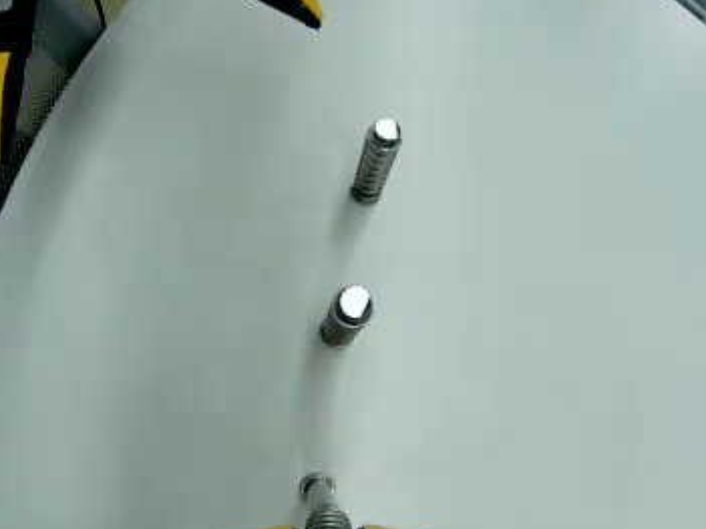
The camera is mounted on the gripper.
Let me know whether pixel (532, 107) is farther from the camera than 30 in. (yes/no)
No
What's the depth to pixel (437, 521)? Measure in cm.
Measured from the camera, pixel (437, 521) is 18.4 cm away.
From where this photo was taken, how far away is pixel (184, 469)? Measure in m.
In camera coordinates, pixel (184, 469) has a depth of 0.174 m.
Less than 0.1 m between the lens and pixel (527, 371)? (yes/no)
No
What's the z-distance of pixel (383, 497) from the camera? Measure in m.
In camera coordinates, pixel (383, 497) has a depth of 0.184 m.
